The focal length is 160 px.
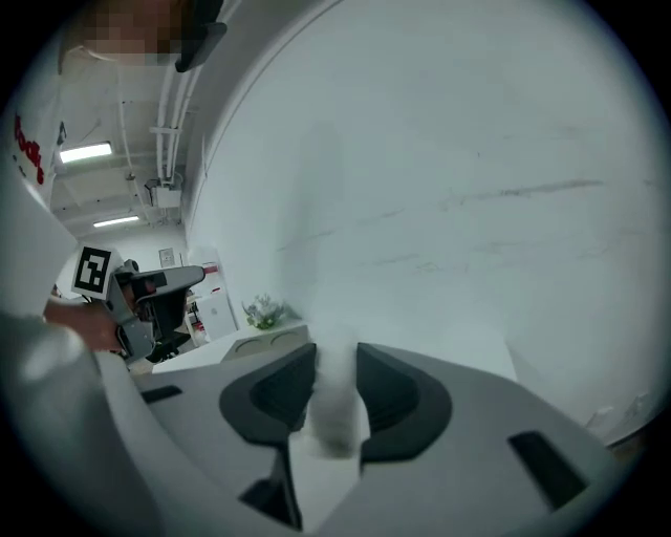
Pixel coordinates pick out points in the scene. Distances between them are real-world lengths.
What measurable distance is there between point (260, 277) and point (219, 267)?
0.817 m

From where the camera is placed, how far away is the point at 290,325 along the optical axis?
587 millimetres

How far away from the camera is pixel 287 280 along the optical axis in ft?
2.080

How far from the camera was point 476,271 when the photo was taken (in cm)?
25.2

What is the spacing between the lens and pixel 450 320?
0.976 ft

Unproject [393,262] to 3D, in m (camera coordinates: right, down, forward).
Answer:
(0.134, -0.010, 0.359)

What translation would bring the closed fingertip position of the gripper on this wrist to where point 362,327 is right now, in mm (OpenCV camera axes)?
(83, 126, 342)

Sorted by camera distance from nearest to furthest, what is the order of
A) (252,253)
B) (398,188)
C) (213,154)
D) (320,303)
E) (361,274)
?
(398,188) → (361,274) → (320,303) → (252,253) → (213,154)

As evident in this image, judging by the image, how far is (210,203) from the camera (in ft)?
3.926

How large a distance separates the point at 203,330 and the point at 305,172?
5.720ft

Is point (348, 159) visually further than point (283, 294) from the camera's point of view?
No

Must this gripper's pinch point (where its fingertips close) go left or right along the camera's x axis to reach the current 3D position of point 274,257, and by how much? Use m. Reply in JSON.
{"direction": "left", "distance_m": 0.266}

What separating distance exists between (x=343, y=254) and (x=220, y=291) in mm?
1373

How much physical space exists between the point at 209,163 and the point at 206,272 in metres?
1.046

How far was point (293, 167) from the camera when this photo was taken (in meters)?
0.490

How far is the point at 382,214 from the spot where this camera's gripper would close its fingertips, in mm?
322

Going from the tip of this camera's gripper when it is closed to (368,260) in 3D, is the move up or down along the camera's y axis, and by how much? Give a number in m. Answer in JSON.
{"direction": "up", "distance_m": 0.070}

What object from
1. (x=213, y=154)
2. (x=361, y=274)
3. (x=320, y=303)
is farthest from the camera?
(x=213, y=154)

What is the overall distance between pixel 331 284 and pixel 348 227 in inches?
7.30

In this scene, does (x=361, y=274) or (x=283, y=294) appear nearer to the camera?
(x=361, y=274)

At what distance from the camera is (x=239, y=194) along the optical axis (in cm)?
78.6

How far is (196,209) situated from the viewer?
1633 millimetres

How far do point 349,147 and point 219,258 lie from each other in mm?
1398

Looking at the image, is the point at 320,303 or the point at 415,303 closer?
the point at 415,303

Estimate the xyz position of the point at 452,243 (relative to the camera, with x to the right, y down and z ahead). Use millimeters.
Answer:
(231, -47, 273)

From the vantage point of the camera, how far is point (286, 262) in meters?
0.613

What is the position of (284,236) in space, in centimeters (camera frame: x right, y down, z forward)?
(-20.1, -11.9, 59.0)
